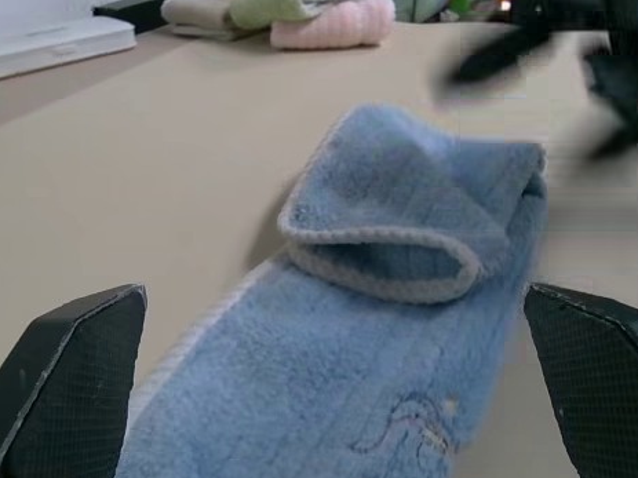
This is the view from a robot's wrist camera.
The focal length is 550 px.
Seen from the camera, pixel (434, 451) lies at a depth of 17.2 centimetres.
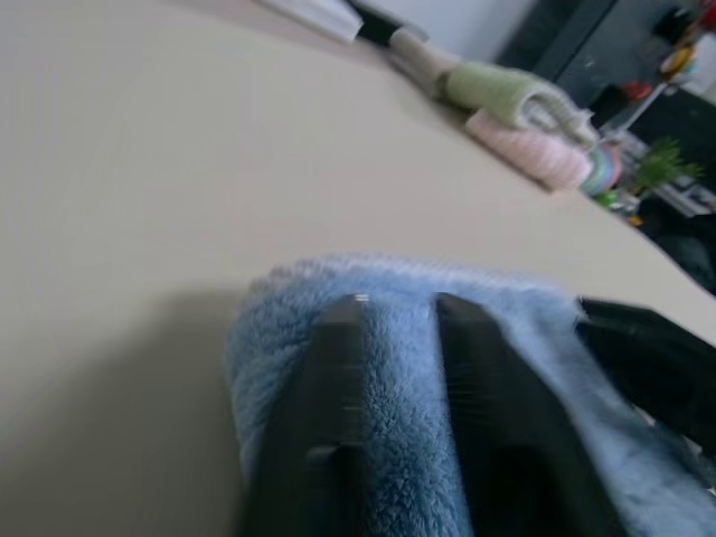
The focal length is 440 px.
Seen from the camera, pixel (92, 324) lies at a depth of 10.5 centimetres.
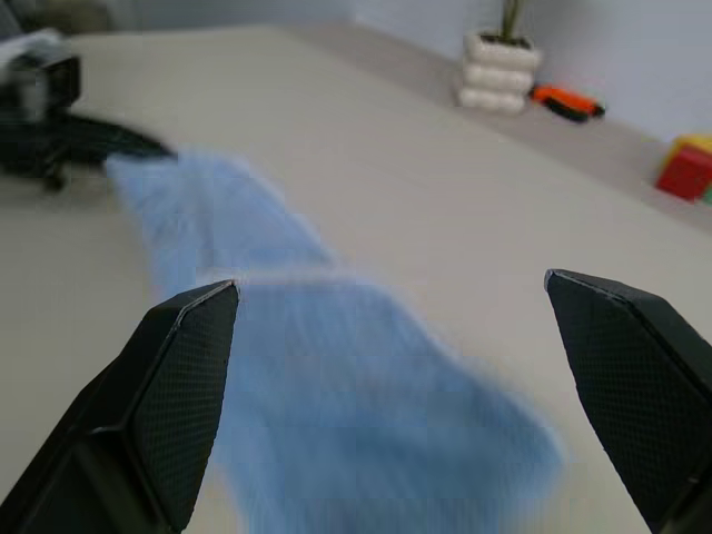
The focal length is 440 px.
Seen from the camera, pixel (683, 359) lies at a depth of 6.2 centimetres.
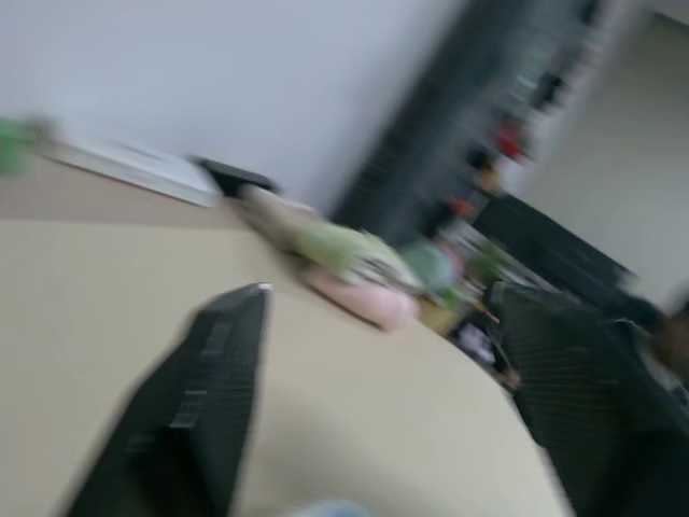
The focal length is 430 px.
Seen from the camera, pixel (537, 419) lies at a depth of 8.5 centimetres.
